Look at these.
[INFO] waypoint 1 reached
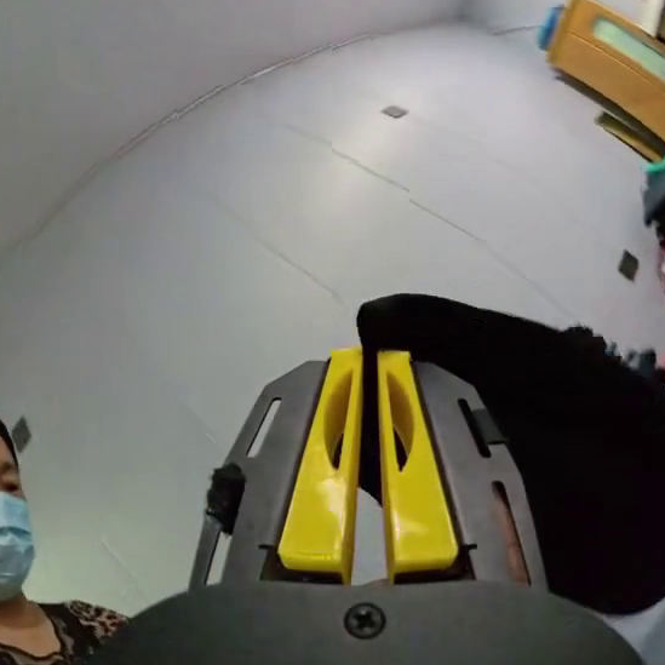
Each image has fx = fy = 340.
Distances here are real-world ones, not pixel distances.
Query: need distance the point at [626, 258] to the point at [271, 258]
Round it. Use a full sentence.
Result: The vector from the point at [626, 258] to the point at [271, 258] has a length of 1.8 m.
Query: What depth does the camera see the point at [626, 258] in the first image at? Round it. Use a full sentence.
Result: The depth of the point at [626, 258] in the first image is 1.4 m.
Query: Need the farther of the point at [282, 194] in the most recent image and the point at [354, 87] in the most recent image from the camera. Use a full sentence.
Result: Out of the point at [282, 194] in the most recent image and the point at [354, 87] in the most recent image, the one further from the camera is the point at [354, 87] in the most recent image.
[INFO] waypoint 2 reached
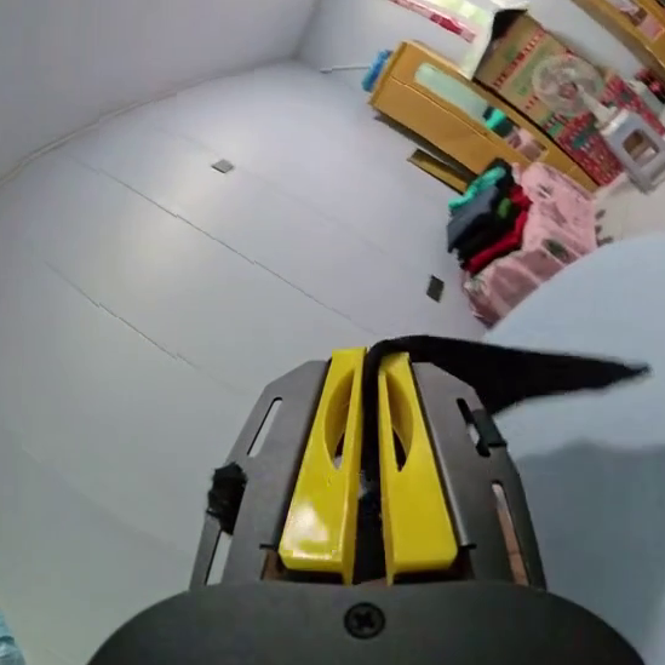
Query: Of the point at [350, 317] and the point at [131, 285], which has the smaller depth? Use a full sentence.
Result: Of the point at [350, 317] and the point at [131, 285], nearest the camera position is the point at [131, 285].
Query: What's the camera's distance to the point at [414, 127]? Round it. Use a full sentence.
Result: The point at [414, 127] lies at roughly 2.9 m from the camera.
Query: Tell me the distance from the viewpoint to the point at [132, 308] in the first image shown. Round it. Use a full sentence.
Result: The camera is separated from the point at [132, 308] in the first image shown by 1.3 m.
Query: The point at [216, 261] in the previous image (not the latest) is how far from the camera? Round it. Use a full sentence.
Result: The z-distance from the camera to the point at [216, 261] in the previous image (not the latest) is 1.4 m.
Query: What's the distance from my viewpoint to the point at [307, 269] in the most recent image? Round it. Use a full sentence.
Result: The distance from the camera to the point at [307, 269] in the most recent image comes out to 1.9 m.
